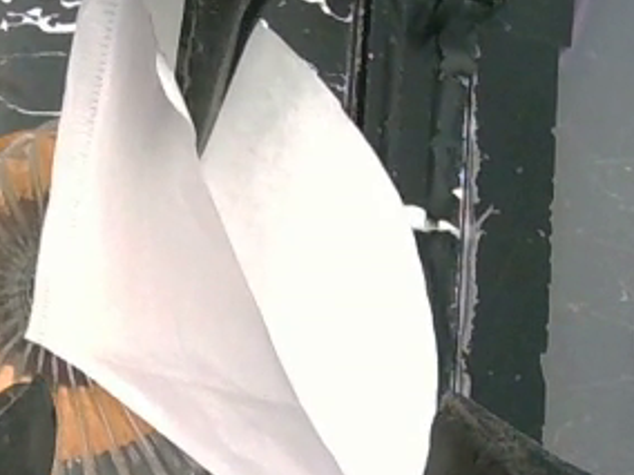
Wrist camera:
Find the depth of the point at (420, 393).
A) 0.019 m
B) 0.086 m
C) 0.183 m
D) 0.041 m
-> C) 0.183 m
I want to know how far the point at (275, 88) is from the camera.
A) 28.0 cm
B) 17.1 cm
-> B) 17.1 cm
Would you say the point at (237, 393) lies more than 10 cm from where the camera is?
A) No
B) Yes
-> B) Yes
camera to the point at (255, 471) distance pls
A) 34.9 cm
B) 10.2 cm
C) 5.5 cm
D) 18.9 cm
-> D) 18.9 cm
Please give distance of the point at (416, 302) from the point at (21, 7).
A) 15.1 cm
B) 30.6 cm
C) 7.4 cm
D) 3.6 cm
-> B) 30.6 cm
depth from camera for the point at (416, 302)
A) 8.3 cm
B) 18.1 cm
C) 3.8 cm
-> B) 18.1 cm
